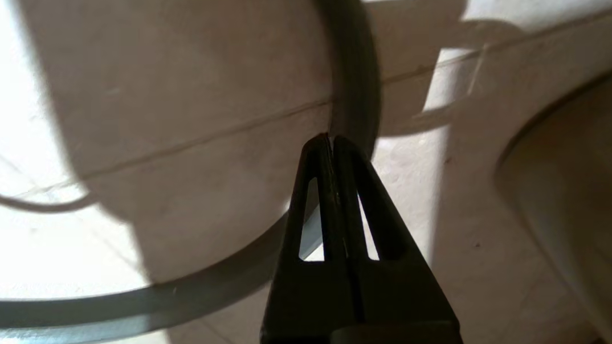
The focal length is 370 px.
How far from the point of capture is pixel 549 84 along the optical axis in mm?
177

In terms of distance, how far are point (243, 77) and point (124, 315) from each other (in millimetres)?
165

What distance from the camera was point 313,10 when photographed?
124 mm

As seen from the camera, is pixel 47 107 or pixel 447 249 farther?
pixel 447 249

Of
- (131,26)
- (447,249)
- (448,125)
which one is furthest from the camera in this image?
(447,249)

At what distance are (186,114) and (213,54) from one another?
0.03 meters

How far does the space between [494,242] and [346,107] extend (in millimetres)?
209

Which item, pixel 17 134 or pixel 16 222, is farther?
pixel 16 222

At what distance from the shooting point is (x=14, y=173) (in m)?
0.15

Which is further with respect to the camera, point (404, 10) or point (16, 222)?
point (16, 222)

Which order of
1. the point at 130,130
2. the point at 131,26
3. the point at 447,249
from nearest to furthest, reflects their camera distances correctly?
the point at 131,26, the point at 130,130, the point at 447,249

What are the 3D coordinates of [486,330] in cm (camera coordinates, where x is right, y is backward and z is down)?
(22.6, -46.1, 19.7)

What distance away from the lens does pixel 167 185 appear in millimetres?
170

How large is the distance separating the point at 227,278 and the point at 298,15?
0.504 ft

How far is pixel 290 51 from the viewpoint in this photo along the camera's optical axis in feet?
0.43

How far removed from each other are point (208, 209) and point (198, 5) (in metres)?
0.10

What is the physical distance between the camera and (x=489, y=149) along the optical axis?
0.670 ft

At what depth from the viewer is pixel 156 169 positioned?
0.530 ft

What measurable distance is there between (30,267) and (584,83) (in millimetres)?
302

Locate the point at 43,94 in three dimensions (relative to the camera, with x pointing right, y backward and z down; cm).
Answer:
(-9.1, -12.4, -2.7)

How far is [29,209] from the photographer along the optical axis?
16.4 centimetres

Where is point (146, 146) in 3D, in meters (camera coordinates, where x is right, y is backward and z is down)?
(-0.066, -0.151, -0.011)

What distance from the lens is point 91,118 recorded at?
0.14 meters
